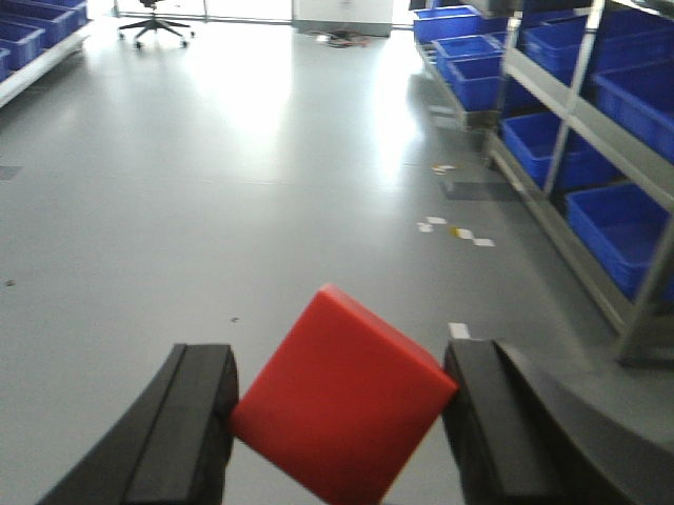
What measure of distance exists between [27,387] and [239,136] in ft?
5.634

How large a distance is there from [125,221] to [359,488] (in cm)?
209.2

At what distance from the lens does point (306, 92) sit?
3.438 m

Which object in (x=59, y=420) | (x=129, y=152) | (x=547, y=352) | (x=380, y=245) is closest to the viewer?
(x=59, y=420)

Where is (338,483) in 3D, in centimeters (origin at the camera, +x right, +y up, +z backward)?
(0.0, -5.1, -10.6)

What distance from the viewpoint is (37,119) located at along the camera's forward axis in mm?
2824

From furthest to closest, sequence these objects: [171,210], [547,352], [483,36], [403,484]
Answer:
[483,36] > [171,210] > [547,352] > [403,484]

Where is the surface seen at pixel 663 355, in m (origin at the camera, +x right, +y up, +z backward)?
(0.959, -0.354, -1.533)

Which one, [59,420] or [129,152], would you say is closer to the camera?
[59,420]

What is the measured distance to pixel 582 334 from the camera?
5.236 ft

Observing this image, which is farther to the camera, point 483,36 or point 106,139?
point 483,36

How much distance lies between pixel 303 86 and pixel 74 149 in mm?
1573

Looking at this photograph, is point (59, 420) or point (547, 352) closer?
point (59, 420)

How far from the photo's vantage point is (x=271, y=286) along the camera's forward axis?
5.701ft

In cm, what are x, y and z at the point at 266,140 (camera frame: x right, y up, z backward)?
(-36.8, 50.0, -275.3)

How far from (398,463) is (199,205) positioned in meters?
2.134

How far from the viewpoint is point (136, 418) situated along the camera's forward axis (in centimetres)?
8.8

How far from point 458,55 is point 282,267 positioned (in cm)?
203.1

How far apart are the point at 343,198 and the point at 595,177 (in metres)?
0.994

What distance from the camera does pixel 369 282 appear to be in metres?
1.773

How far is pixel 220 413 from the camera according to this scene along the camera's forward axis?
0.097 m

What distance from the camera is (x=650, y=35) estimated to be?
182.2cm

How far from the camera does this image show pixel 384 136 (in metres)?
2.859
